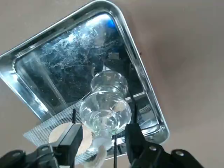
Question: So which is further, the point at (91, 9) or the point at (160, 133)? Answer in a sentence.
Answer: That's the point at (160, 133).

Question: How far from the camera would you say the shiny metal tray located at (146, 80) is? Tell me briefly.
Answer: Depth: 20.0 cm.

Question: Is the point at (161, 6) farther from the camera than the point at (16, 137)? (yes/no)
Answer: No

Question: Estimate the camera's range to the point at (216, 67). Answer in a sentence.
Answer: It's about 20.7 cm away.

Question: Check whether the distance from the camera to the point at (70, 37) is below 30 cm. (yes/no)
Answer: Yes

Question: Say the depth of the point at (38, 75). Answer in a sentence.
Answer: The depth is 22.6 cm.

